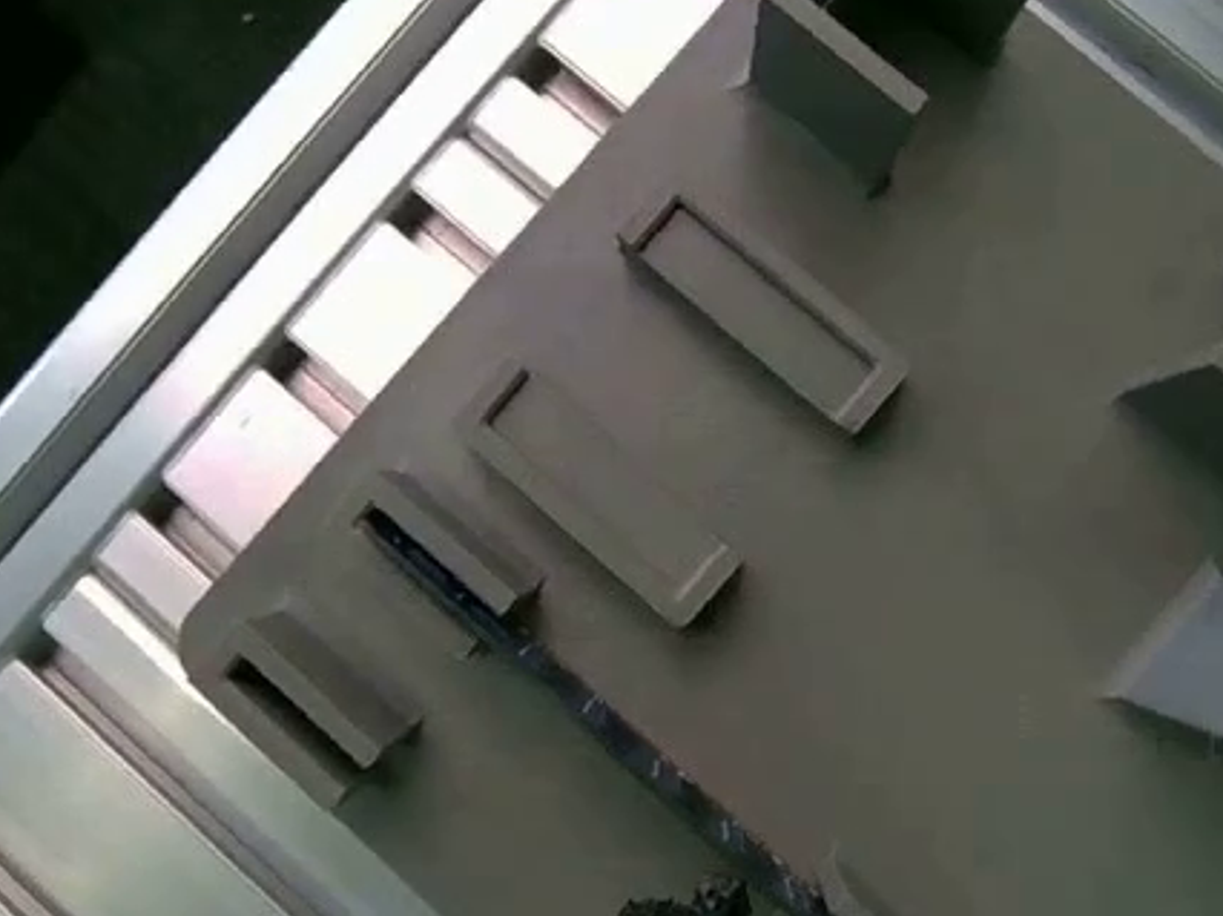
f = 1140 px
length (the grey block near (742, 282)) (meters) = 0.054
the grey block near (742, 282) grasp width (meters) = 0.018
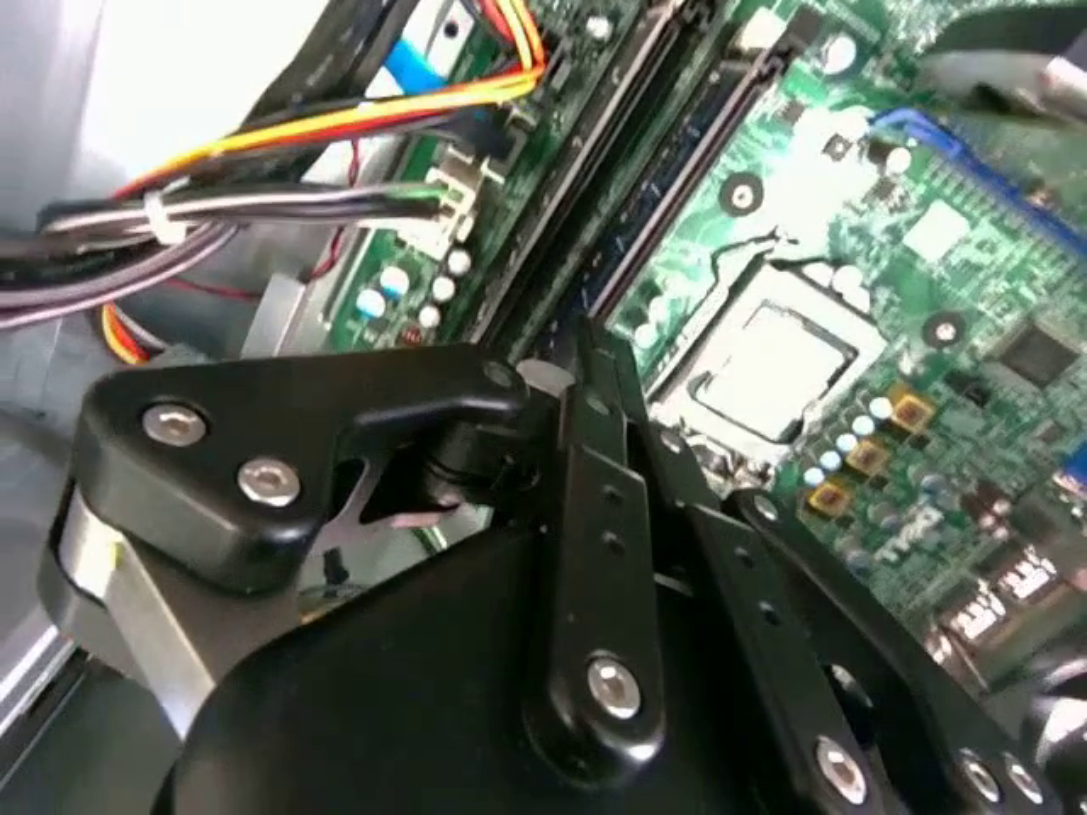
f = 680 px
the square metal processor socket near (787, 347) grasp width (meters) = 0.055
